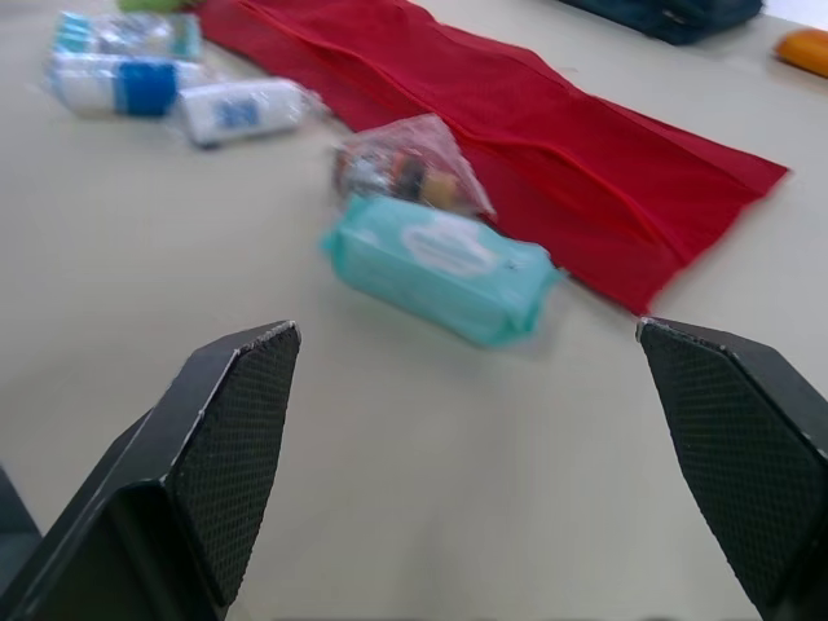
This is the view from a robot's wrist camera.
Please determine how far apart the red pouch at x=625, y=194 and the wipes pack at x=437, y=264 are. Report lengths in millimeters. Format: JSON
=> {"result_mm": 122}
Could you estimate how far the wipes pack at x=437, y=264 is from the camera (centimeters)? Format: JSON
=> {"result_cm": 20.2}
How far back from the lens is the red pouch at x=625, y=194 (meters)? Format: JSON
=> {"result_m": 0.258}
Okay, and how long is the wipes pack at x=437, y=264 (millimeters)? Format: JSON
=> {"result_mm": 93}
